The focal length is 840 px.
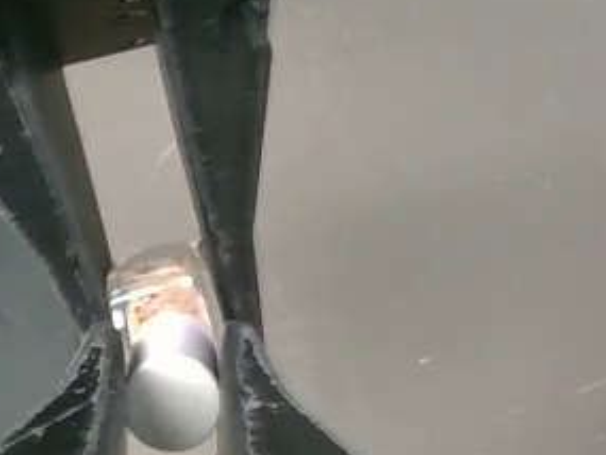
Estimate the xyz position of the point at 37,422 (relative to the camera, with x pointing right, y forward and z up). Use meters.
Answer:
(-0.031, 0.095, -0.023)

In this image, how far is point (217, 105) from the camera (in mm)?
140

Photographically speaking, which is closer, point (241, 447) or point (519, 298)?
point (241, 447)

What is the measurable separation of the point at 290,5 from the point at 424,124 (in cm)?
11.0

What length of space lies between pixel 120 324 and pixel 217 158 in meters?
0.038

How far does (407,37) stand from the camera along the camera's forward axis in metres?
0.500

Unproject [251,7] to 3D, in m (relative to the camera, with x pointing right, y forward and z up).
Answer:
(-0.008, 0.131, 0.035)

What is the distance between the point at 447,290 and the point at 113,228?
0.199m

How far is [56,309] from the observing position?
0.492m

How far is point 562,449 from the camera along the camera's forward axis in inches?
17.83

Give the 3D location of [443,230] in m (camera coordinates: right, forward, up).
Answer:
(0.077, 0.479, -0.002)

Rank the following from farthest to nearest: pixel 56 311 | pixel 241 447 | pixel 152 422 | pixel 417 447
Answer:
1. pixel 56 311
2. pixel 417 447
3. pixel 152 422
4. pixel 241 447

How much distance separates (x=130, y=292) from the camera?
0.158 metres

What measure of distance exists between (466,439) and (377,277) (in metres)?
0.099

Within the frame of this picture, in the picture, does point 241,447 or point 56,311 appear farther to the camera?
point 56,311

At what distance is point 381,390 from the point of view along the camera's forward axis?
467 millimetres

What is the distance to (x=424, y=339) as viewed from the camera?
47.0 centimetres

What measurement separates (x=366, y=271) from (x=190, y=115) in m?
0.347

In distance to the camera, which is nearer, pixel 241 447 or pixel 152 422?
pixel 241 447

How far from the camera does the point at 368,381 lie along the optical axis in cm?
46.9

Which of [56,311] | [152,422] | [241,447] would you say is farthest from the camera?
[56,311]

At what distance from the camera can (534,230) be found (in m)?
0.473
